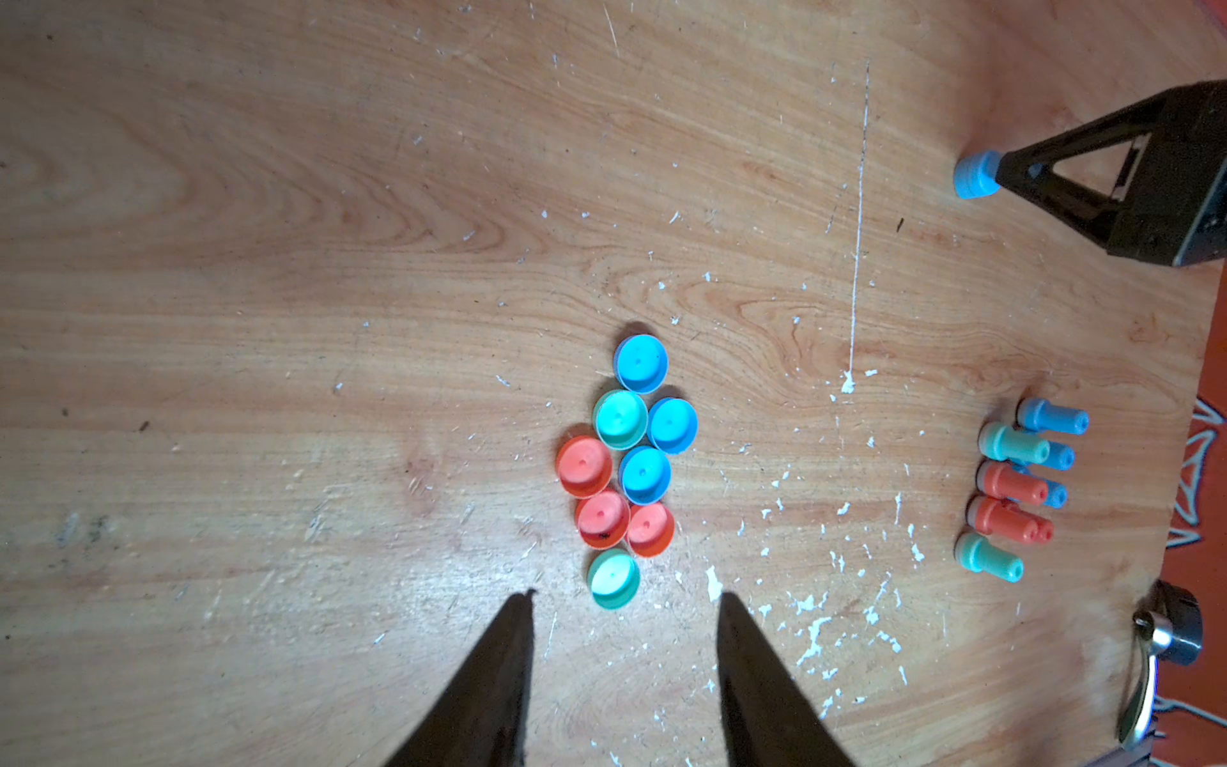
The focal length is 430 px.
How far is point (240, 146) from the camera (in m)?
0.147
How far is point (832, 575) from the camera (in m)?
0.280
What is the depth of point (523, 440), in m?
0.194
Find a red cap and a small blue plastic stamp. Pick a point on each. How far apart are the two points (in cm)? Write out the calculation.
Red cap: at (585, 461), depth ≈ 20.4 cm
Small blue plastic stamp: at (645, 472), depth ≈ 21.7 cm
Gap across the image ≈ 3.0 cm
Depth gap = 21.7 − 20.4 = 1.3 cm
Straight-line distance = √(gap across the image² + depth gap²) = √(3.0² + 1.3²) = 3.3 cm
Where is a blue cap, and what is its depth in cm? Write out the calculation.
Location: (641, 358)
Opposite edges: (615, 364), (668, 364)
Span in the image = 668 − 615 = 53 px
Physical span ≈ 2.7 cm
Depth = focal length × physical span ÷ span in the image = 430 × 2.7 ÷ 53 = 21.9 cm
